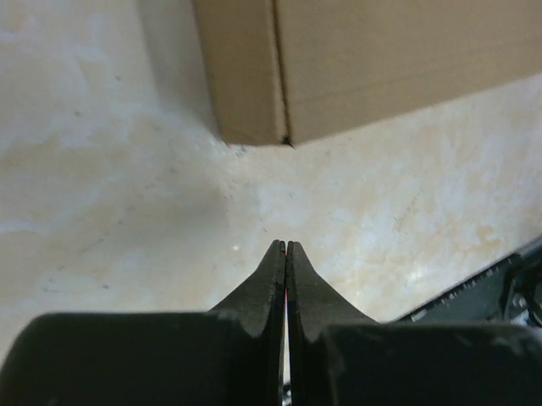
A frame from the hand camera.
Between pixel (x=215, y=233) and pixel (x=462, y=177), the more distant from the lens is pixel (x=462, y=177).
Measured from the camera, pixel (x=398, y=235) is 0.245 m away.
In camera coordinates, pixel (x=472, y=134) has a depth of 0.244 m.
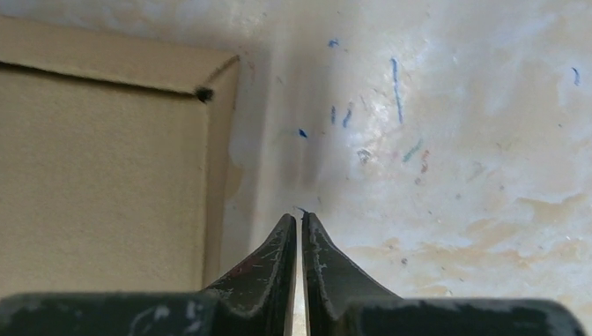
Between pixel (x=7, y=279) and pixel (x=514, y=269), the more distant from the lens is pixel (x=514, y=269).
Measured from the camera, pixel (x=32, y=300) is 0.034 m away.
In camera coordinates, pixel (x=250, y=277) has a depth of 0.085 m.
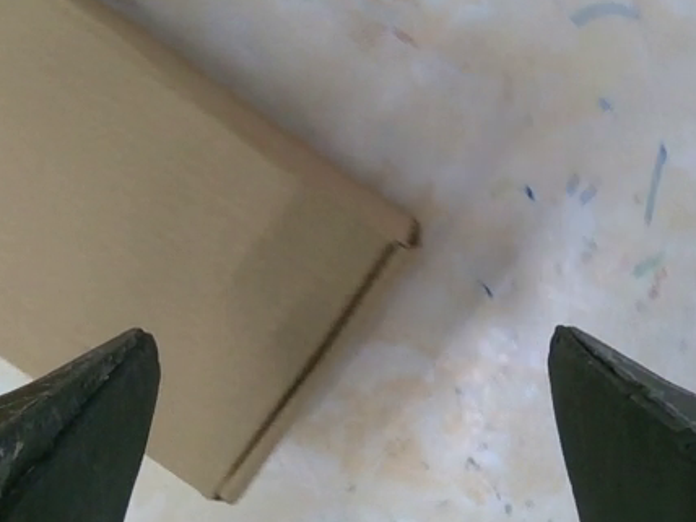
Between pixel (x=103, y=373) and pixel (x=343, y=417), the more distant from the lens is pixel (x=343, y=417).
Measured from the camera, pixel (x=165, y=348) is 0.189 m away.
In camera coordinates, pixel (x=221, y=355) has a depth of 0.187 m.
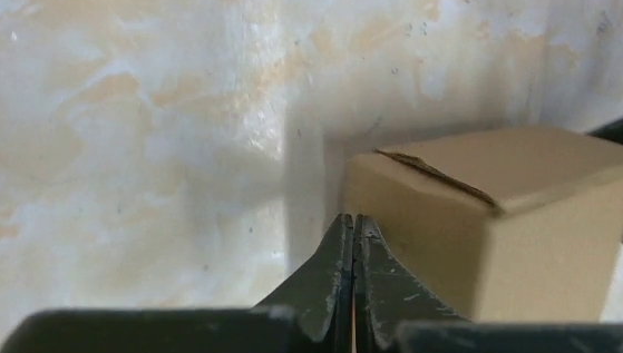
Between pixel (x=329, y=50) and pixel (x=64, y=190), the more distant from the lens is pixel (x=329, y=50).
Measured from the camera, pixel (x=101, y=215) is 0.139 m away.
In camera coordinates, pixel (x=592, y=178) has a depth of 0.146 m.
